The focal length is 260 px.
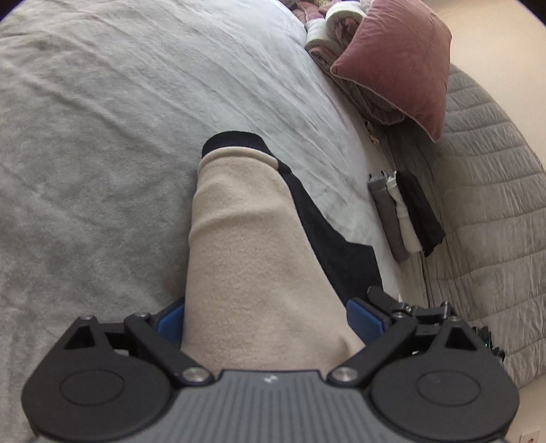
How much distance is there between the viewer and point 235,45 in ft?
0.972

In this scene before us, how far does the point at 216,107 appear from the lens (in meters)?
0.218

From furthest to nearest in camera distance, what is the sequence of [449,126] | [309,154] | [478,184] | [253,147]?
[449,126] > [478,184] > [309,154] > [253,147]

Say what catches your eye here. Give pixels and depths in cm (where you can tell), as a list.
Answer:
- grey bed (102, 153): 12.2 cm
- grey quilted headboard (494, 204)
- pink pillow (396, 64): 54.4 cm

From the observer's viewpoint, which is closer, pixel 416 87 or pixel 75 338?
pixel 75 338

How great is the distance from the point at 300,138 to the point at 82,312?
32.8cm

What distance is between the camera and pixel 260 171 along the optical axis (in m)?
0.147

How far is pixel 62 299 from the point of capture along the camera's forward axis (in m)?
0.088

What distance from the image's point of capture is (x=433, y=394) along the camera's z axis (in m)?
0.045

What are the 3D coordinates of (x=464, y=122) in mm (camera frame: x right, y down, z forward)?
(811, -494, 753)

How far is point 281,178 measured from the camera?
0.155 m

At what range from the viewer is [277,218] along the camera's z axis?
0.132m

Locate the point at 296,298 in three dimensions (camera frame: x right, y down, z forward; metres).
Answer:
(0.012, 0.027, 0.117)

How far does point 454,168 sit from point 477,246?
0.293 meters

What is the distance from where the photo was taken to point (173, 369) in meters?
0.061

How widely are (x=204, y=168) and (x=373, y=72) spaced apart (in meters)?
0.697

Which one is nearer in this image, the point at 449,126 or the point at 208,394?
the point at 208,394

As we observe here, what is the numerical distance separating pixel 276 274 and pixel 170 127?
0.450ft
